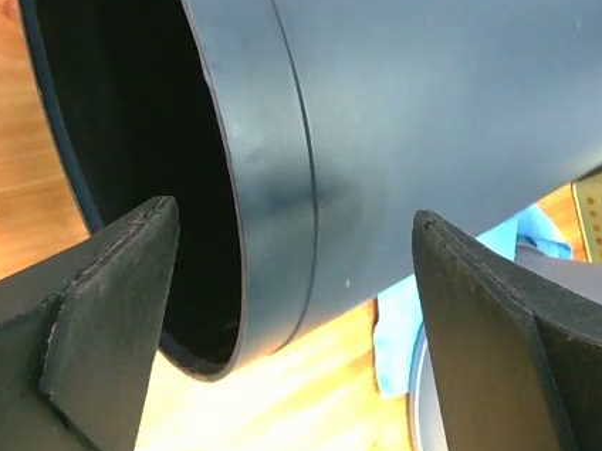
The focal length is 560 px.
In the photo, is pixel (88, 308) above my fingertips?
No.

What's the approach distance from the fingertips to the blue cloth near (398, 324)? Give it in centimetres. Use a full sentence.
The forward offset of the blue cloth near (398, 324) from the gripper's fingertips along the gripper's pointing direction is 8.9 cm.

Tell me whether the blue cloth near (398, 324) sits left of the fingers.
No

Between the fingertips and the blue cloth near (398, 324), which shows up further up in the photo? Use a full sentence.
In the photo, the fingertips appear further up.

